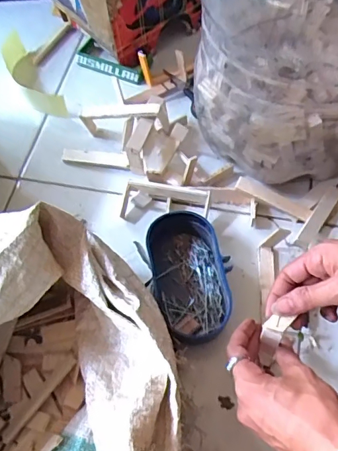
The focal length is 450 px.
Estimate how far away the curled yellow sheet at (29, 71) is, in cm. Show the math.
Edges: (9, 33), (66, 117)
Actual span ≈ 15.5 cm
Apparent span = √((66 − 9)² + (117 − 33)²) = 102 px
Depth = focal length × actual span ÷ apparent span = 450 × 15.5 ÷ 102 = 68.4 cm
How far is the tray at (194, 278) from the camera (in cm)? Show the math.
Edges: (180, 211), (200, 344)
Actual span ≈ 15.9 cm
Apparent span = √((200 − 180)² + (344 − 211)²) = 134 px
Depth = focal length × actual span ÷ apparent span = 450 × 15.9 ÷ 134 = 53.4 cm
